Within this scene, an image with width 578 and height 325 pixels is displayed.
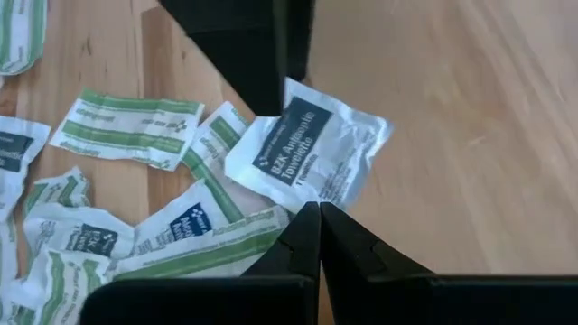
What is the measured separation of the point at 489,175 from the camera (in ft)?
0.355

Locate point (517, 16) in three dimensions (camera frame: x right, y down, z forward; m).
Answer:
(0.094, -0.061, 0.122)

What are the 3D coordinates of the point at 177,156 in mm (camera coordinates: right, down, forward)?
(-56, -3, 138)

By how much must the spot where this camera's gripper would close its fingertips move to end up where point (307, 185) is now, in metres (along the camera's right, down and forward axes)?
(-0.005, -0.009, 0.013)

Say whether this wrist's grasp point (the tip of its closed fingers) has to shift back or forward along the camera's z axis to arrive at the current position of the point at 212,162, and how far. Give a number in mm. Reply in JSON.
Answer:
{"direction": "forward", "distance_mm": 24}

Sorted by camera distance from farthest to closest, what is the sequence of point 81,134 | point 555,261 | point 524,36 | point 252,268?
1. point 81,134
2. point 524,36
3. point 555,261
4. point 252,268

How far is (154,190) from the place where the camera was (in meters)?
0.138

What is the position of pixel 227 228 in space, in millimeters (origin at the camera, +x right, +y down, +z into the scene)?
(-28, 28, 122)

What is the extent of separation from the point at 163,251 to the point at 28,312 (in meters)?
0.071

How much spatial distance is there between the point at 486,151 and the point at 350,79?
6.2cm

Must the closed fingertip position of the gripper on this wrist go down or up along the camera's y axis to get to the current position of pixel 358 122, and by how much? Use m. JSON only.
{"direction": "up", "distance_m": 0.036}

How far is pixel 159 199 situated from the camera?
0.136 m

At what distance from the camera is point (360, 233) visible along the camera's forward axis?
78 millimetres

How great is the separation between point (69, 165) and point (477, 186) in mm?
193

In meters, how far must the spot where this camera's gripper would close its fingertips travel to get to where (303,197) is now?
0.014

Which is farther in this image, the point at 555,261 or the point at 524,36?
the point at 524,36

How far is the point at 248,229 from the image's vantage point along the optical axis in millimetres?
120

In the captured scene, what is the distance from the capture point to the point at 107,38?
17.4cm

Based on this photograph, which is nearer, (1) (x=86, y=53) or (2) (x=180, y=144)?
(2) (x=180, y=144)

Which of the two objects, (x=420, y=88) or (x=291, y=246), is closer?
(x=291, y=246)

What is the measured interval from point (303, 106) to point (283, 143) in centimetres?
1.9

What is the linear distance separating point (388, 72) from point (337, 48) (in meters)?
0.027

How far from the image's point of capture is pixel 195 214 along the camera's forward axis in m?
0.128

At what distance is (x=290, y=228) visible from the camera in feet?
0.264

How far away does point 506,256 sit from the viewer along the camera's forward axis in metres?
0.100

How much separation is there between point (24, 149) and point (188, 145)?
10.3 centimetres

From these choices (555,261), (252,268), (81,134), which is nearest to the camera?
(252,268)
